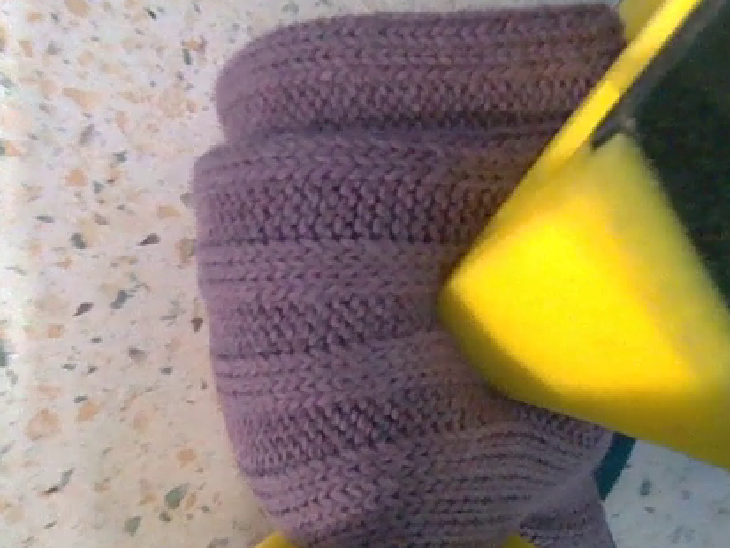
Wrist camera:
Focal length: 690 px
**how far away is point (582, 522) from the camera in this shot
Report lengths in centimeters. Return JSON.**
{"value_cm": 9.1}

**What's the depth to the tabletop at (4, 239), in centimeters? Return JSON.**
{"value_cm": 10.0}

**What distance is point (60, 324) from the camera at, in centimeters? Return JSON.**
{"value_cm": 10.3}

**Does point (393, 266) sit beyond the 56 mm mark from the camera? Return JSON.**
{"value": true}

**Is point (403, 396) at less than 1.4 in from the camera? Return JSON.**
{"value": false}

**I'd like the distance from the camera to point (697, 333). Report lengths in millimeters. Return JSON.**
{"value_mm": 54}

